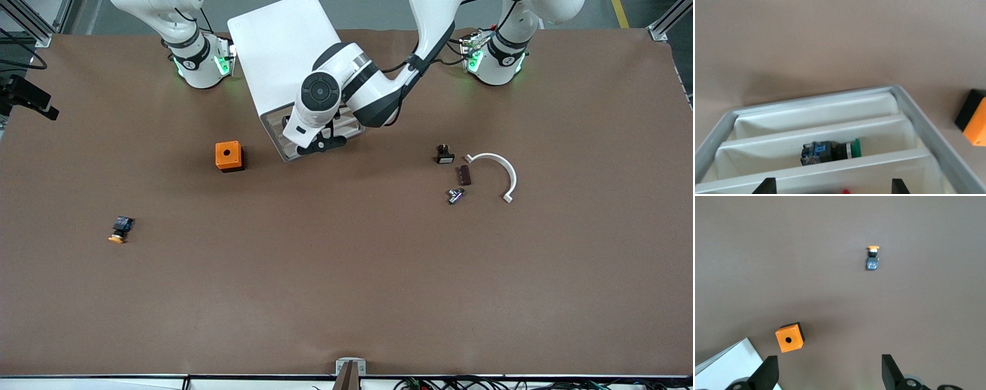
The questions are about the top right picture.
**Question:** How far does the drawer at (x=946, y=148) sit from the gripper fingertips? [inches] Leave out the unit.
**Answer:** 4.7

